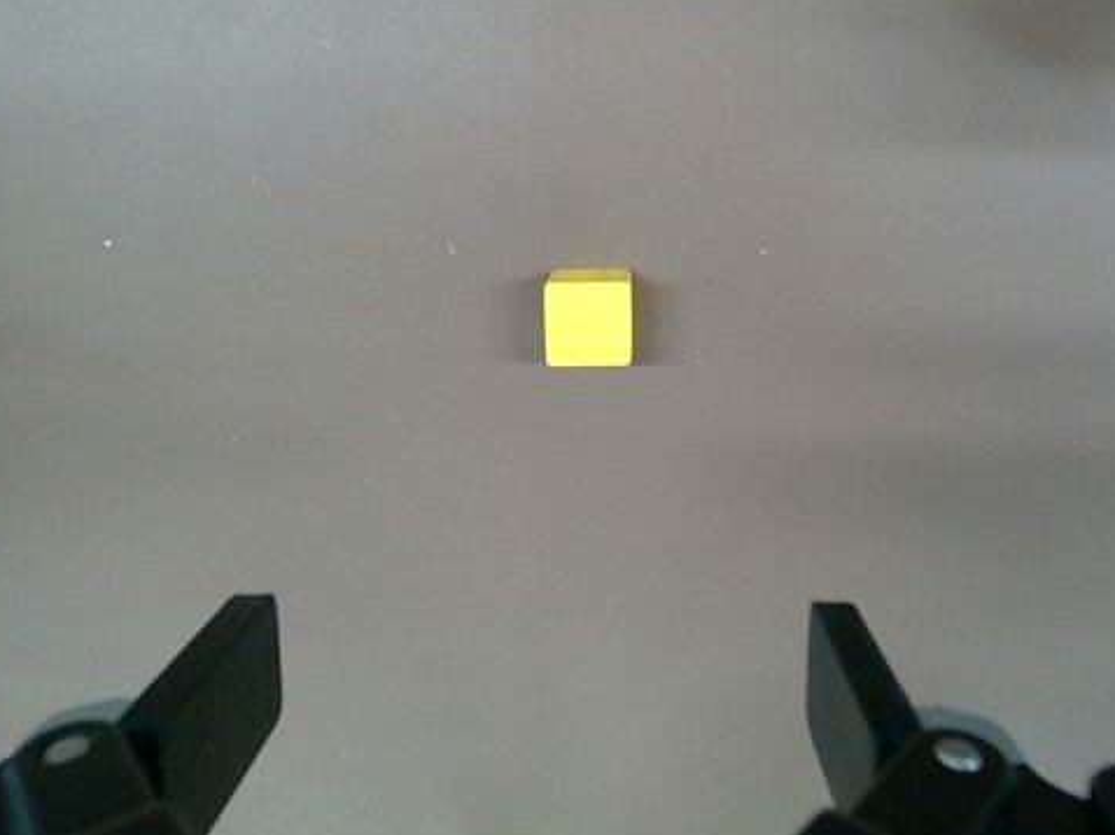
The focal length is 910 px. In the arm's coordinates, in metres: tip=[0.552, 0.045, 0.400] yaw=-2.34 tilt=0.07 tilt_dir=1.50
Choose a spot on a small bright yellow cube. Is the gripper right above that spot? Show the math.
Small bright yellow cube: pixel (588, 302)
Spot straight below the gripper: (619, 300)
Error right in the image: about -0.018 m
Error up in the image: about 0.000 m
Image right, in the arm's axes = (cos(yaw), sin(yaw)) = (cos(-2.34), sin(-2.34)) = (-0.696, -0.718)
Image up, in the arm's axes = (-sin(yaw), cos(yaw)) = (0.718, -0.696)
Move = error right * image right + error up * image up = -0.018 * (-0.696, -0.718) + 0.000 * (0.718, -0.696) = (0.013, 0.013) m
Goal = tip + move = (0.552, 0.045) + (0.013, 0.013) = (0.565, 0.058) m
Distance to move = sqrt(0.013^2 + 0.013^2) = 0.018 m
Lined up (within 0.02 m)? 0.018 < 0.02, so yes
